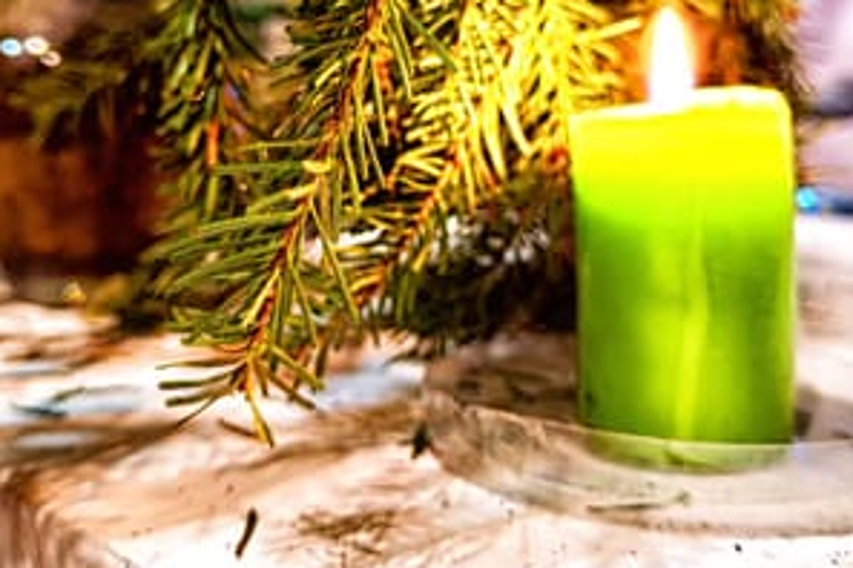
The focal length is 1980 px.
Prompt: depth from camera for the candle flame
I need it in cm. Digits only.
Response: 46.6

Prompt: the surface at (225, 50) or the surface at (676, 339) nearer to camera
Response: surface at (676, 339)

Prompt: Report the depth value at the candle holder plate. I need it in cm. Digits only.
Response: 43.0

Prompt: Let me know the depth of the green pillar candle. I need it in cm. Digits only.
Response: 45.5

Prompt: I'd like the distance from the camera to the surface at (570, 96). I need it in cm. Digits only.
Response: 49.8

